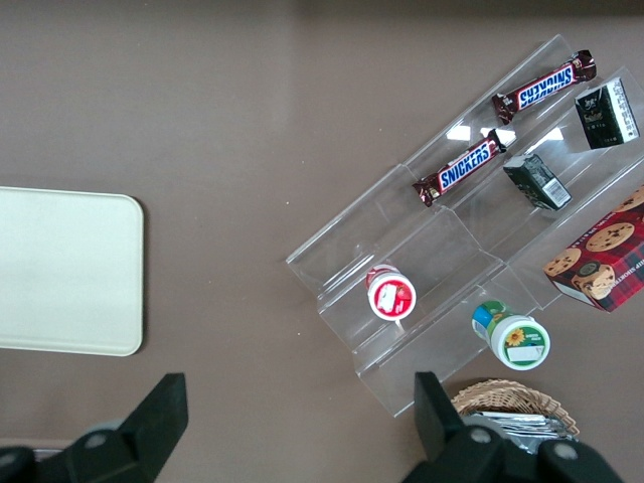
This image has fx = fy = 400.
### What is the true 3D distance from the point at 461,114 to the point at 391,106? Spell it out.
four inches

### So is the point at 461,114 further from the camera than 15 inches, would you say? (Y/N)
Y

### depth of the point at 532,238
Spell it out.
twenty-two inches

### What distance separates the point at 391,106 from the camera? Spell it out.
twenty-three inches

